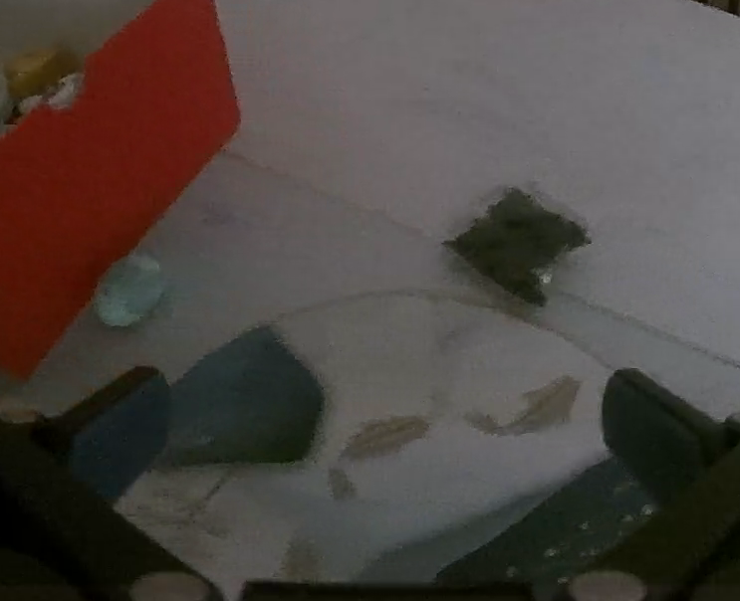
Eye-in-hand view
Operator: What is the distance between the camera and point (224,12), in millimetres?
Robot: 513 mm
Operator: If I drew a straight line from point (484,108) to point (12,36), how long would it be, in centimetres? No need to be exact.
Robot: 34 cm
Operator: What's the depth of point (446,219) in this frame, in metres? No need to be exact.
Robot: 0.37 m
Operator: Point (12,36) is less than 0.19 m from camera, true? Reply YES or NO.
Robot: NO
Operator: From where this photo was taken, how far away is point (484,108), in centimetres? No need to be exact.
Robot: 42 cm
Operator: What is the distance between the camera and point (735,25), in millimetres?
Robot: 459 mm
